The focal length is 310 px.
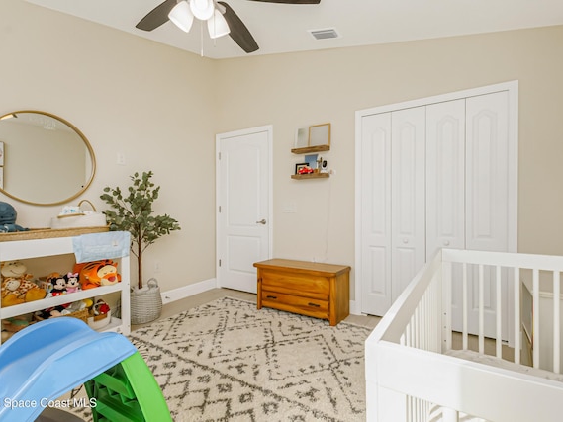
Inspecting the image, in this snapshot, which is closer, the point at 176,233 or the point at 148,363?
the point at 148,363

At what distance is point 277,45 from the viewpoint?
3305 millimetres

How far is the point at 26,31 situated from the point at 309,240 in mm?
3106

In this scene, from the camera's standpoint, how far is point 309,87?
11.3ft

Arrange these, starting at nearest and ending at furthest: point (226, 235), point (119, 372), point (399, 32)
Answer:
point (119, 372), point (399, 32), point (226, 235)

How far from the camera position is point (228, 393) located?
181 centimetres

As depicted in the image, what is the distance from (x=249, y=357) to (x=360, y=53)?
2.96m

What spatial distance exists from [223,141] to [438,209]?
2.71m

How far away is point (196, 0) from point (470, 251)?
82.9 inches

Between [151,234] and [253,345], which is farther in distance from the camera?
[151,234]

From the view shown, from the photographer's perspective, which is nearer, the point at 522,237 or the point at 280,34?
the point at 522,237

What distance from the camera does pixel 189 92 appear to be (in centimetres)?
381

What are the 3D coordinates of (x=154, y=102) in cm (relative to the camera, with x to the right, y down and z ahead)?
(-140, -120, 343)

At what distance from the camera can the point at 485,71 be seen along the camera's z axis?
2553 mm

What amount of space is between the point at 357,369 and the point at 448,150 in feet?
6.38

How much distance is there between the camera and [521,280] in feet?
6.83

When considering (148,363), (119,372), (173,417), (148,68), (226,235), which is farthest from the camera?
(226,235)

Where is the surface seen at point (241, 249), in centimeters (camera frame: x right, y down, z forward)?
(-51, 49, 397)

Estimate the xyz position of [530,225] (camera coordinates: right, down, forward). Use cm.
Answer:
(192, 11, 239)

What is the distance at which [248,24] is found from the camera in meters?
2.76

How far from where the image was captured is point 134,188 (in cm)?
325

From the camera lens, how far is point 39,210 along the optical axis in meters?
2.58

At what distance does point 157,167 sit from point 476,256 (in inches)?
123
